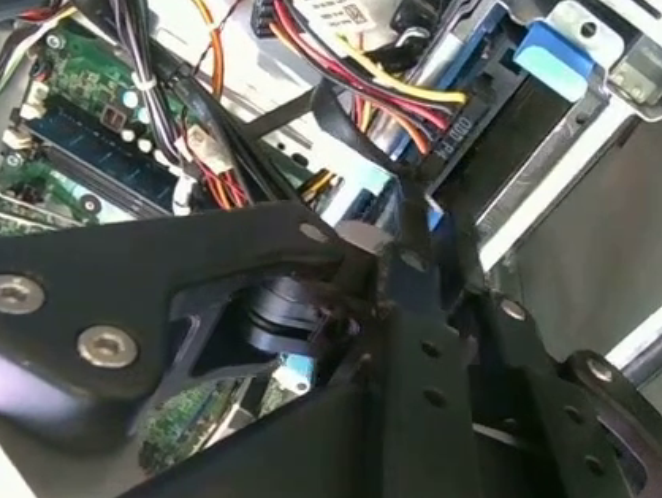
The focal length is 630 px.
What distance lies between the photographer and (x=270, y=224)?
11.0 centimetres

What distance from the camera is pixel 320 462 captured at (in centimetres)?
7.3

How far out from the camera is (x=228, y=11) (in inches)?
11.51

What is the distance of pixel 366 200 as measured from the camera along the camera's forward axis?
169 mm

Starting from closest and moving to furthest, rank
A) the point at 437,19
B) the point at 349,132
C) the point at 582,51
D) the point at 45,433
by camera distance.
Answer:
1. the point at 45,433
2. the point at 582,51
3. the point at 349,132
4. the point at 437,19

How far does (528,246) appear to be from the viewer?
0.31 meters

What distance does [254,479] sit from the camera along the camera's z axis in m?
0.07

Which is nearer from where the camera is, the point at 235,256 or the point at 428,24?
the point at 235,256

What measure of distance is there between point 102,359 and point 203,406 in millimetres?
327

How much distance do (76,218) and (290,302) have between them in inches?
10.92

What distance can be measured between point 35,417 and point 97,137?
0.887ft

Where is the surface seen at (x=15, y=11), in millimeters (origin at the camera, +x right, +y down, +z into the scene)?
(-127, -96, 264)

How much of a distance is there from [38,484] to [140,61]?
0.20 metres

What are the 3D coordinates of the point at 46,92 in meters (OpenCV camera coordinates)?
(-0.139, -0.076, 0.319)

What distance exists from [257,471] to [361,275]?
5.4cm

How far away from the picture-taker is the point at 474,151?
0.493 ft

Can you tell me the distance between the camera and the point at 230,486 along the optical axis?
6.6cm

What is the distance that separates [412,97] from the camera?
0.15 m

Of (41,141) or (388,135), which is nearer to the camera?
(388,135)

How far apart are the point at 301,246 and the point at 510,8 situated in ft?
0.24

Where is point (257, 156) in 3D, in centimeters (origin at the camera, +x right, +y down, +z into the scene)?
(-2.9, -3.7, 25.8)

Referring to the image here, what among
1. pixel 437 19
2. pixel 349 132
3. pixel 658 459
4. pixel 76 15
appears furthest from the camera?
pixel 76 15

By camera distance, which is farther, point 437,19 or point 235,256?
point 437,19
